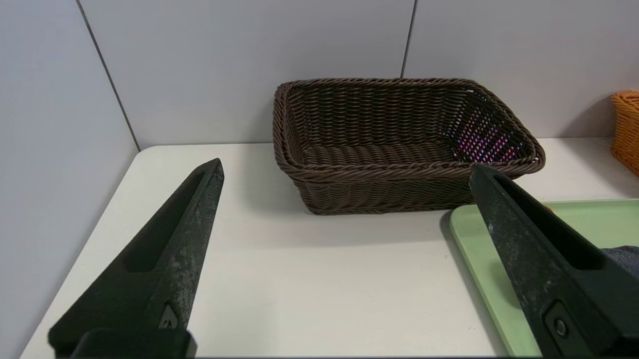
> Do you think the spot at pixel <279, 119> or the spot at pixel <585, 304> is closer to the camera?
the spot at pixel <585, 304>
> Assess if the spot at pixel <119, 241> is at a larger distance from the camera than the brown basket @ <403, 148>. (yes/no)
no
> hey which is further back, the spot at pixel <618, 107> or the spot at pixel <530, 152>
the spot at pixel <618, 107>
> I need to know which is nearer the camera, the spot at pixel <21, 193> or the spot at pixel <570, 92>.
the spot at pixel <21, 193>
